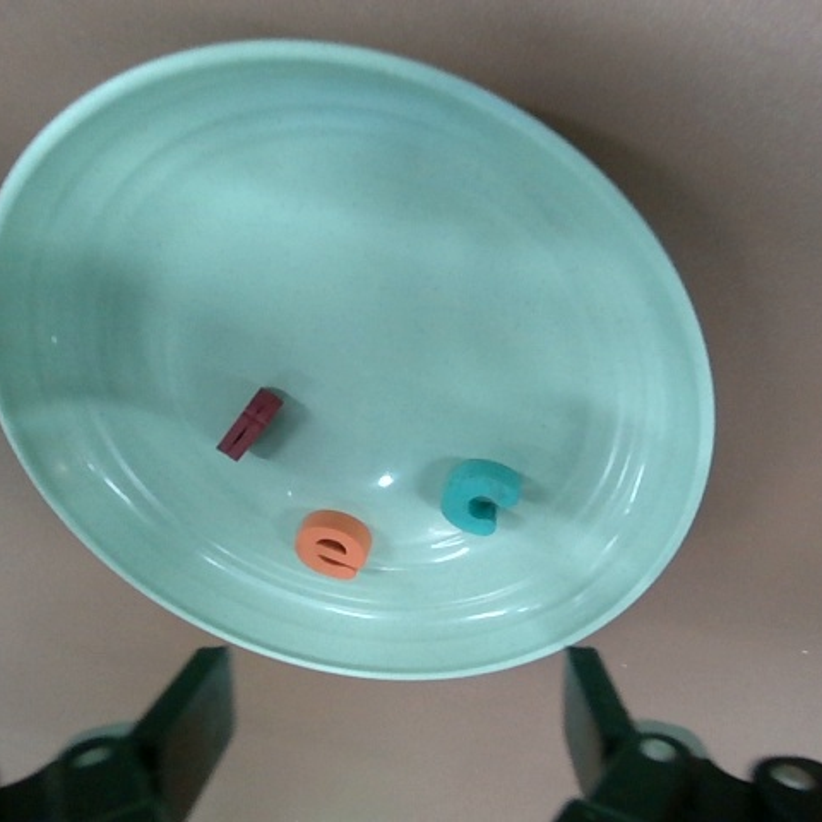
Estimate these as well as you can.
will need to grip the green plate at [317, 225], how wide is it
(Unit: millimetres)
188 millimetres

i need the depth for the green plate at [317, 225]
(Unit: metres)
0.168 metres

